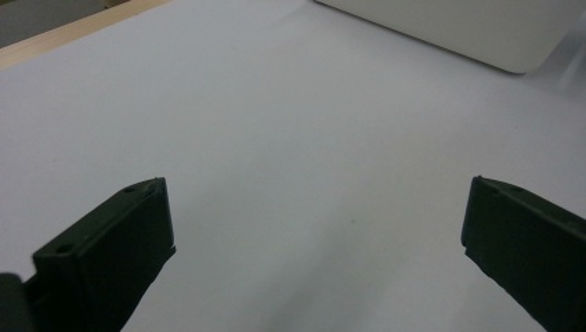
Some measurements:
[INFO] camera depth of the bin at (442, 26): 28.5 centimeters
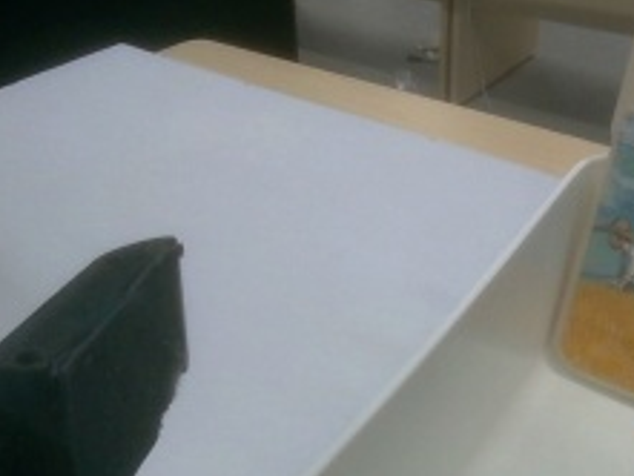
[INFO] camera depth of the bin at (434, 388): 18.6 centimeters
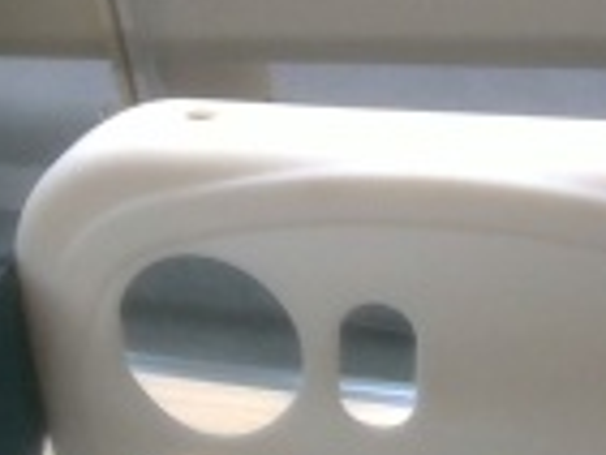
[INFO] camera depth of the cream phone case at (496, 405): 7.0 centimeters
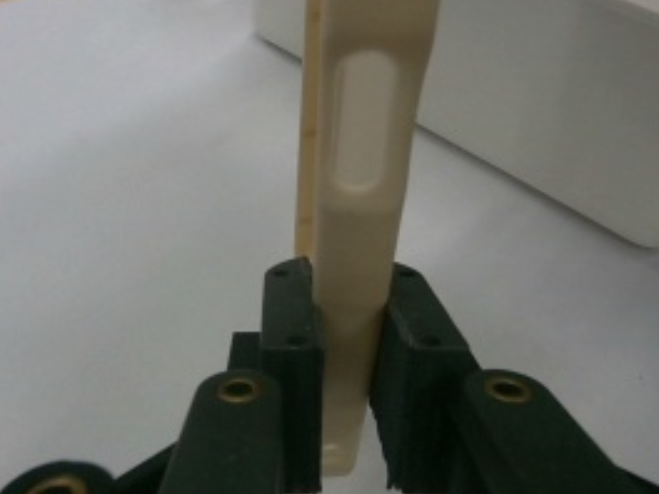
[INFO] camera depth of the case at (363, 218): 7.9 centimeters
